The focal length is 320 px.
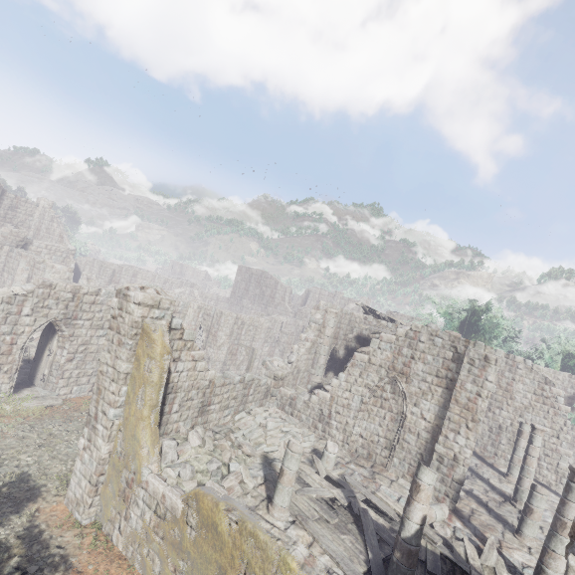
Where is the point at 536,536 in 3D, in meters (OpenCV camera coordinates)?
(10.05, 10.07, 12.70)

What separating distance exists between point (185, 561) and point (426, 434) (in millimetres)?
10785

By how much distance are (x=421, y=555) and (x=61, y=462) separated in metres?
13.1

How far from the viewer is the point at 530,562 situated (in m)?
10.8

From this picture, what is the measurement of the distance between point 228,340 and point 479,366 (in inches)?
769

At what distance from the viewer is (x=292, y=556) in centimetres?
654

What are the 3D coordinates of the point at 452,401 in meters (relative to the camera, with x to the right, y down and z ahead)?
(7.09, 4.93, 13.62)

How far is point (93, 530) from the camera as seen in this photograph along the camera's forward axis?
9.56 m

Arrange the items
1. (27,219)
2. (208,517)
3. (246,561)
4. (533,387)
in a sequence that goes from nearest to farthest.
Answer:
(246,561)
(208,517)
(533,387)
(27,219)

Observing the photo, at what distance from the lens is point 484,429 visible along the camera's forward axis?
833 inches

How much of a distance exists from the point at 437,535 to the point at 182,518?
26.7ft

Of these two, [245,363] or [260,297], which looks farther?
[260,297]

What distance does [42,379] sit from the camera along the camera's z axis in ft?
56.2

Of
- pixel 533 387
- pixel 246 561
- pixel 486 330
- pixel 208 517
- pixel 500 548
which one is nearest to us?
pixel 246 561

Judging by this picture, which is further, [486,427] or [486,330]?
[486,330]

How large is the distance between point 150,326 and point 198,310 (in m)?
14.4

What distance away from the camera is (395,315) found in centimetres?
4335

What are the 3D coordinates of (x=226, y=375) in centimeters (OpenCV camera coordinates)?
(-295, 430, 1539)

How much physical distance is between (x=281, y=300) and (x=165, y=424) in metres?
37.5

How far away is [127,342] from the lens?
9902 mm

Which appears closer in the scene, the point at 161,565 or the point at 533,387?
the point at 161,565

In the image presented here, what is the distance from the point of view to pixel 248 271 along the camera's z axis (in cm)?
5421

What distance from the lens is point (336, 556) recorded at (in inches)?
341
